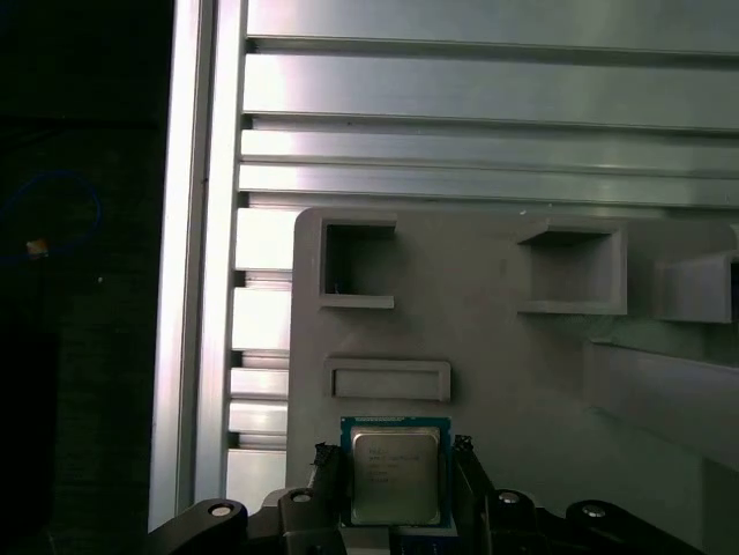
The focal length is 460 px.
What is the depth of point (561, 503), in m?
0.22
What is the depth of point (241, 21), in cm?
23.2
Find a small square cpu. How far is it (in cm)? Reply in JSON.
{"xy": [398, 456], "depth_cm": 14.5}
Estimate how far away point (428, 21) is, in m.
0.23
